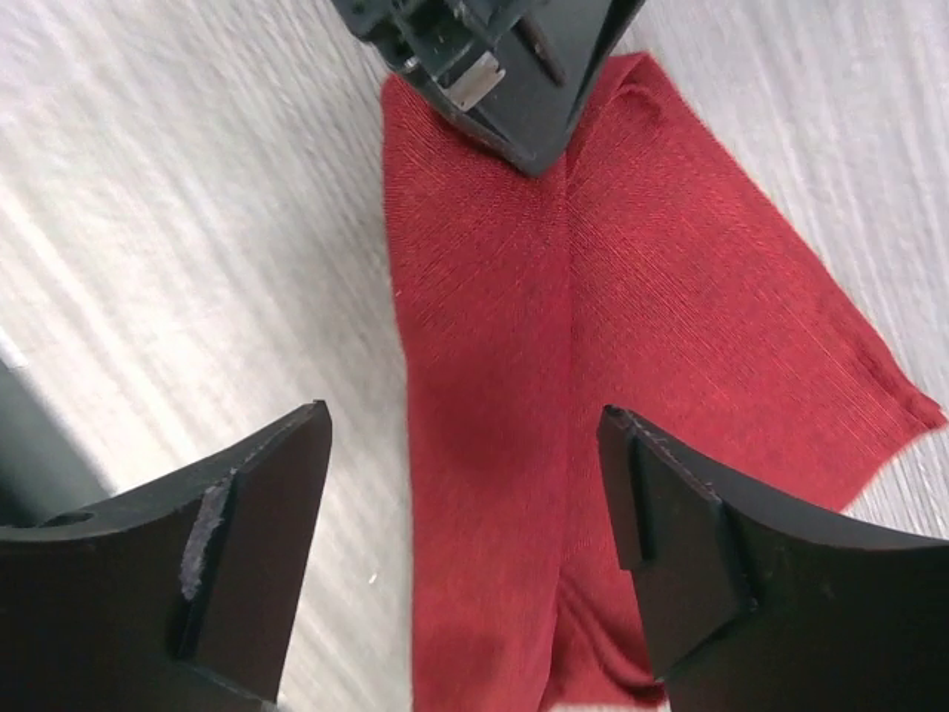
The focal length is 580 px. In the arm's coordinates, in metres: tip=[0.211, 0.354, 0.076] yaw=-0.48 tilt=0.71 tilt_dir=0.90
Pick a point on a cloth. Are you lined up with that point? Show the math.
Cloth: at (638, 281)
Where the gripper would land if lowered vertically: (450, 394)
Offset right in the image ≈ 0.071 m
Offset up in the image ≈ 0.033 m
Image right, in the arm's axes = (cos(yaw), sin(yaw)) = (cos(-0.48), sin(-0.48)) = (0.887, -0.462)
Image up, in the arm's axes = (-sin(yaw), cos(yaw)) = (0.462, 0.887)
Move = offset right × image right + offset up × image up = 0.071 × (0.887, -0.462) + 0.033 × (0.462, 0.887) = (0.078, -0.004) m
Goal = tip + move = (0.211, 0.354) + (0.078, -0.004) = (0.289, 0.350) m
Length of the move = √(0.078² + (-0.004)²) = 0.078 m
Lined up (within 0.02 m)? 0.078 ≥ 0.02, so no
